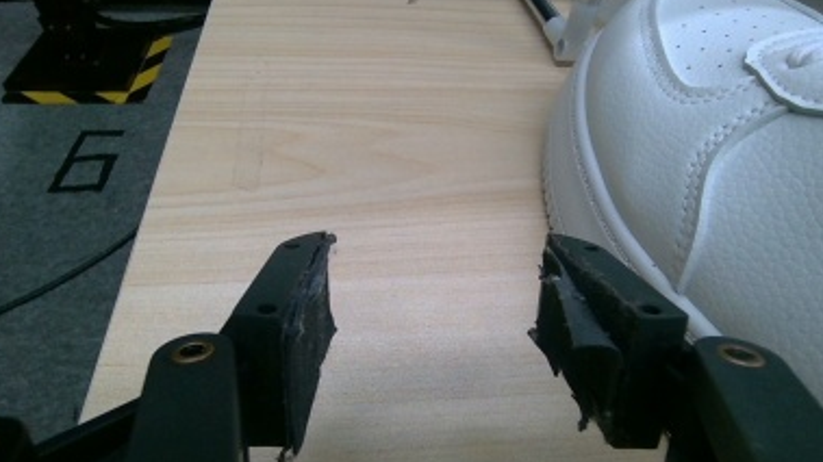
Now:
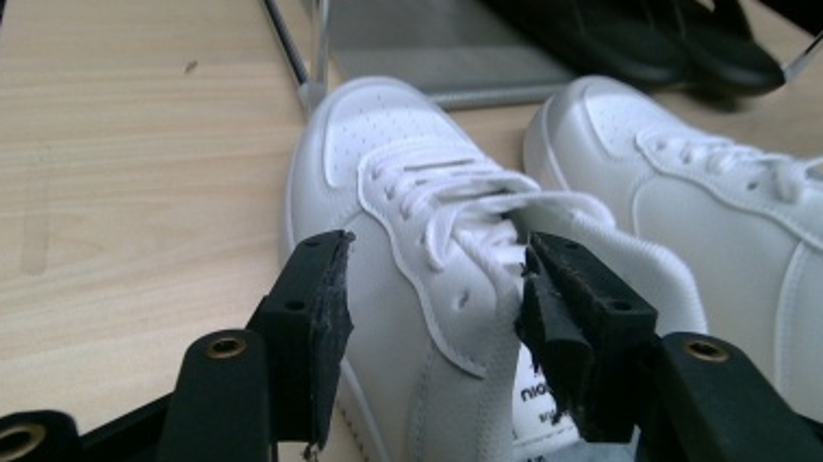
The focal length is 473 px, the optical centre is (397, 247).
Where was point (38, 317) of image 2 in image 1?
[248, 240]
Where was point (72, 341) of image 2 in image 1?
hidden
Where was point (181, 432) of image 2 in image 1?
on the gripper
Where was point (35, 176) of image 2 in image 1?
[252, 89]
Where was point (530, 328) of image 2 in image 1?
on the gripper
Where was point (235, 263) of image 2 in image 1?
[485, 209]
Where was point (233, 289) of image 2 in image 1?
[486, 241]
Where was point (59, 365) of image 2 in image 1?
hidden
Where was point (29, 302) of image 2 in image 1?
[239, 221]
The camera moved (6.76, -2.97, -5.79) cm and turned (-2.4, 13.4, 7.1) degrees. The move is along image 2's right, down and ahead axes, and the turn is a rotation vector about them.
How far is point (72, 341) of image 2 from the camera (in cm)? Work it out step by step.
Match in image 1: hidden, so can't triangulate
Estimated depth: about 19.2 cm
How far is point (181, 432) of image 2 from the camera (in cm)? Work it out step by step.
Match in image 1: it moves with the camera, so can't triangulate
Estimated depth: about 5.5 cm
